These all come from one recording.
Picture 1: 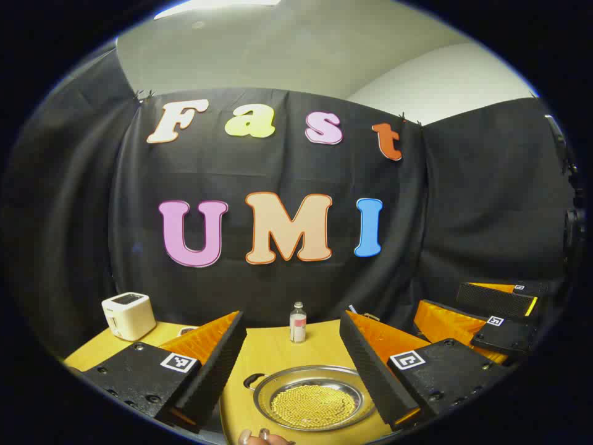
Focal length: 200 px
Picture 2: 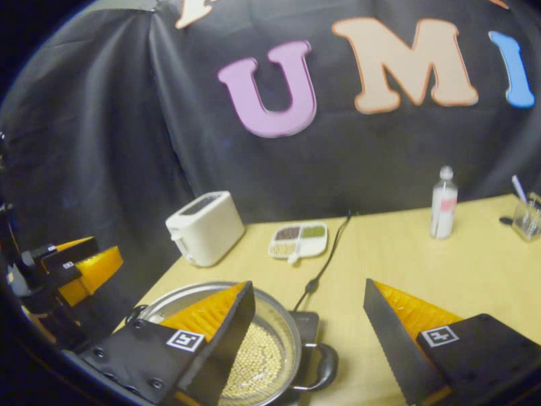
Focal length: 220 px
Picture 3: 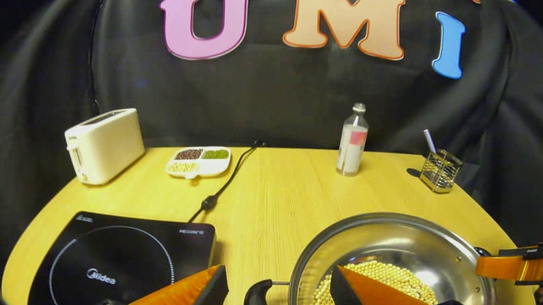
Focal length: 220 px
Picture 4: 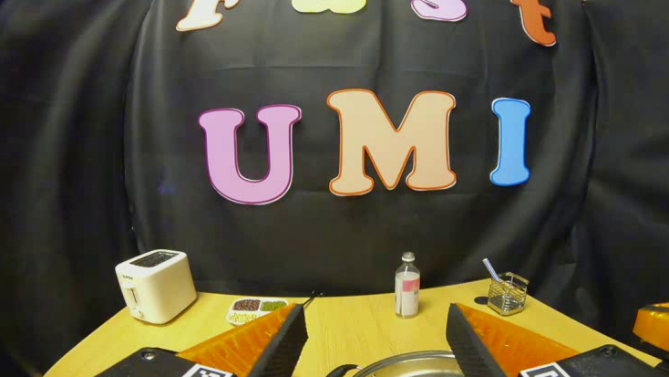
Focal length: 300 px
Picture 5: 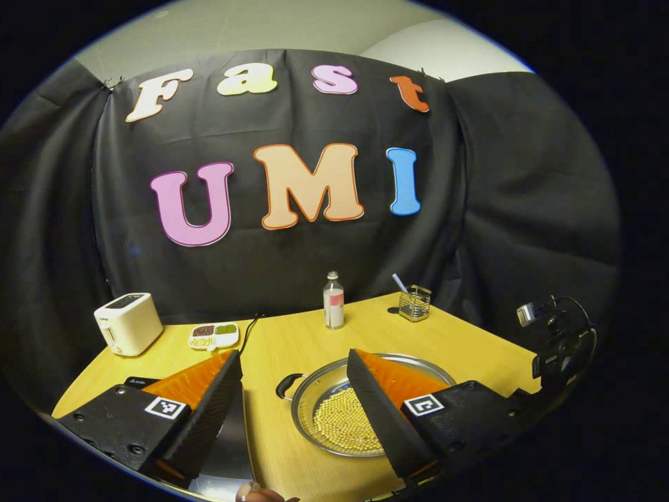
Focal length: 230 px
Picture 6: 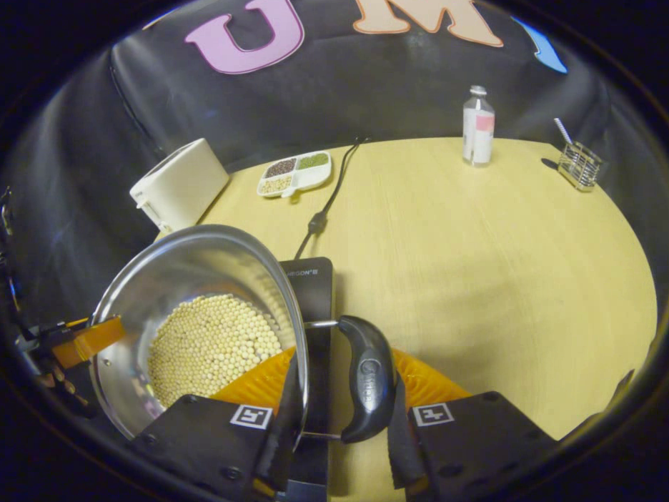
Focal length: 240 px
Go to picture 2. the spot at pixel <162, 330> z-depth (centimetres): 7.7
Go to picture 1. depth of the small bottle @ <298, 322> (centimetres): 57.8
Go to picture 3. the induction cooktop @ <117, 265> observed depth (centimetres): 17.2
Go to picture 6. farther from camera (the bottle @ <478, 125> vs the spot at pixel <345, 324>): bottle @ <478, 125>
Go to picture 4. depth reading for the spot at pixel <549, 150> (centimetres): 66.2
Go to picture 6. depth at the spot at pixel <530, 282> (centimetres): 20.7
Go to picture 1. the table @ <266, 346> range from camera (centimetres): 55.6
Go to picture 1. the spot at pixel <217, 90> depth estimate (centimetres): 74.6
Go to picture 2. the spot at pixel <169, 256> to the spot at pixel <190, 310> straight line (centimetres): 72.3
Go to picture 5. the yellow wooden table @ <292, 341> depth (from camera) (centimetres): 55.6
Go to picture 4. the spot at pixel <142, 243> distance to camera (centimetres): 79.2
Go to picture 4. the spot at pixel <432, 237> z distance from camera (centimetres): 75.4
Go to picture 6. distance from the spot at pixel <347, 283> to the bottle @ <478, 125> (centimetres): 39.0
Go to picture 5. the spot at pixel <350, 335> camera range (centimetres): 57.8
